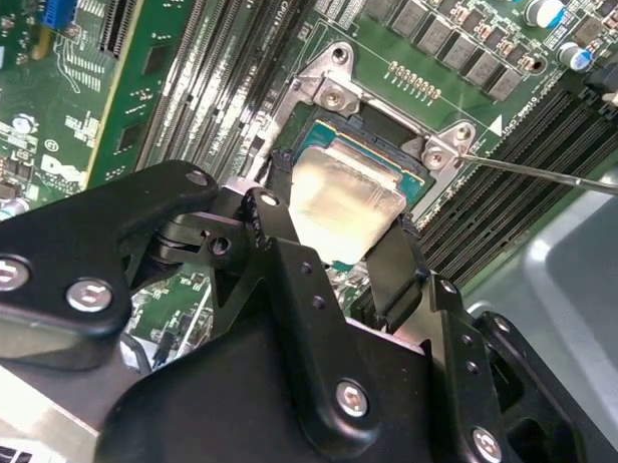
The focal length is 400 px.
From this vantage point, how far off is the surface at x=52, y=256? Answer: 6.3 centimetres
From where this photo was taken, how far away is the surface at x=220, y=248? Answer: 10.6 centimetres
Of the surface at x=407, y=278 and the surface at x=425, y=166, which lies nearer to the camera? Answer: the surface at x=407, y=278
What is the depth value of the surface at x=233, y=77? Answer: 14.1 centimetres
Where along the depth axis is the surface at x=583, y=157, counting from the camera? Answer: 15.5 centimetres
How far does the surface at x=433, y=355 lie from the point of view of this shot? Answer: 9.1 centimetres
